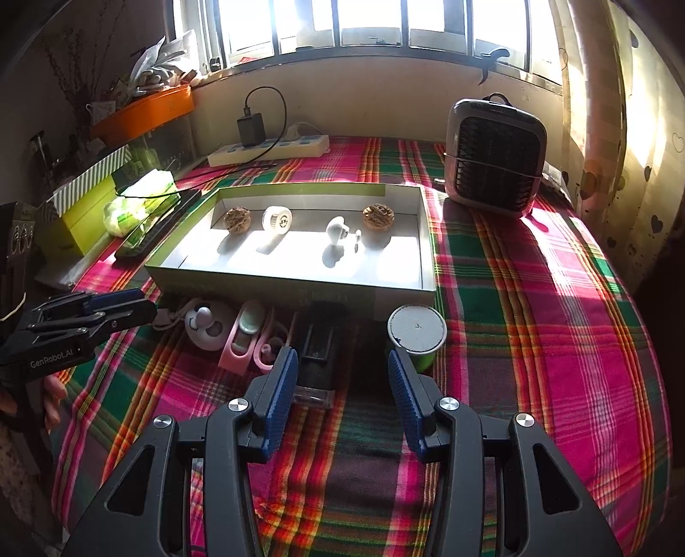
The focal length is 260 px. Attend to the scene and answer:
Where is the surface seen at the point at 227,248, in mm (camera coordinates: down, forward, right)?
(-41, 255, -117)

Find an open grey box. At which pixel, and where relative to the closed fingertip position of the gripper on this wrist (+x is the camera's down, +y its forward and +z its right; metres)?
[291, 285], offset (-0.038, 0.040, -0.032)

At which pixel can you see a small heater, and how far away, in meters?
(495, 159), 0.222 meters

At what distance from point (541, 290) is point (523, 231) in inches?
3.92

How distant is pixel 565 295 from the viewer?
0.183 m

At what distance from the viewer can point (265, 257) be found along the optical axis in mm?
239

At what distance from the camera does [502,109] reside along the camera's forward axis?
0.622ft

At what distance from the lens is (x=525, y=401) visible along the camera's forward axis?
0.421ft

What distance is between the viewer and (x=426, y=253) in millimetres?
196

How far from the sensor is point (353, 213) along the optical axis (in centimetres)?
27.8

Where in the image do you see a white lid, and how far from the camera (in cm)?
(416,330), 14.0 cm

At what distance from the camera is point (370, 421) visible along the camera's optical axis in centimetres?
13.6

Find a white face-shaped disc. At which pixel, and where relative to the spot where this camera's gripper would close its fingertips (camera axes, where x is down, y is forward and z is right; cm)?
(208, 324), offset (-1.1, 3.8, -9.3)

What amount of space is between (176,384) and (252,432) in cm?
13.0

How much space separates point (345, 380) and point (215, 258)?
0.592 ft

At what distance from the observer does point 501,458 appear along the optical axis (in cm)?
6.0

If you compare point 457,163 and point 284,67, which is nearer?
point 457,163

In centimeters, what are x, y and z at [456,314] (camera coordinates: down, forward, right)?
(2.0, 18.1, 8.6)

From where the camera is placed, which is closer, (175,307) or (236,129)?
(175,307)

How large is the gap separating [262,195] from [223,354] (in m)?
0.203

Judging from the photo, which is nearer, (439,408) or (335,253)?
(439,408)
